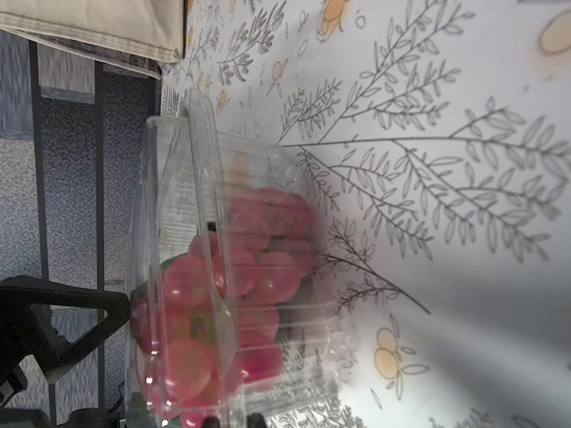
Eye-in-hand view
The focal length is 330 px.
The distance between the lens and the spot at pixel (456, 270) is 10 cm.
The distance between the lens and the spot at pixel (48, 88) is 48 cm.
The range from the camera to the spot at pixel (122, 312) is 18 cm.
